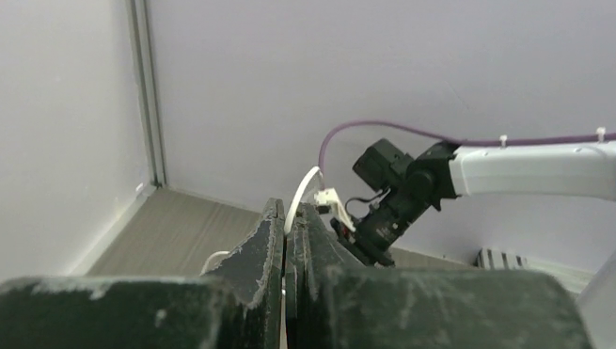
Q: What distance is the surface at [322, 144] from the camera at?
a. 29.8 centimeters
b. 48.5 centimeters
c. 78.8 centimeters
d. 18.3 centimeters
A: c. 78.8 centimeters
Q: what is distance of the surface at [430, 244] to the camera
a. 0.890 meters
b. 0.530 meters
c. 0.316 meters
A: a. 0.890 meters
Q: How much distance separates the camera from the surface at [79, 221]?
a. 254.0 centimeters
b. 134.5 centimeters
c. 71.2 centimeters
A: c. 71.2 centimeters
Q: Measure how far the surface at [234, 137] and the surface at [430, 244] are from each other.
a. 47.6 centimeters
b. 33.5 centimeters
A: a. 47.6 centimeters
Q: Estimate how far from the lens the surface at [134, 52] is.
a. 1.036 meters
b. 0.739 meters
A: b. 0.739 meters
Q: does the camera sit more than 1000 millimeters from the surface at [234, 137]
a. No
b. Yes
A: a. No
